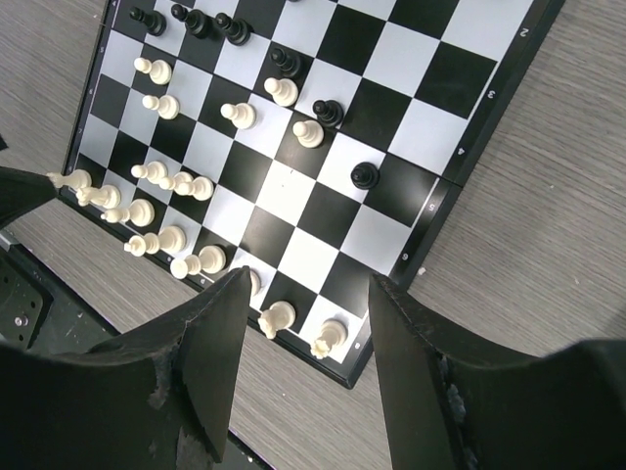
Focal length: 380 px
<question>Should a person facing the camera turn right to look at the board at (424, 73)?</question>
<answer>No</answer>
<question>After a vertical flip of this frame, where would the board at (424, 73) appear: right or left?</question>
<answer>Right</answer>
